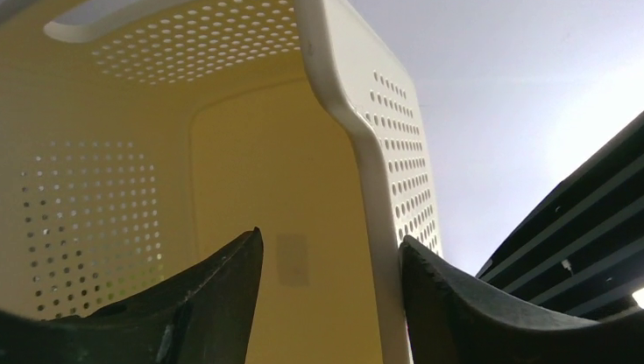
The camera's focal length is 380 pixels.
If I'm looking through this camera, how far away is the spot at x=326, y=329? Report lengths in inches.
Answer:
Roughly 11.4 inches from the viewpoint.
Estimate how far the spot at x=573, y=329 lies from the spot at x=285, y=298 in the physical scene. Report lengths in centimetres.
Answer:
Approximately 26.7 centimetres.
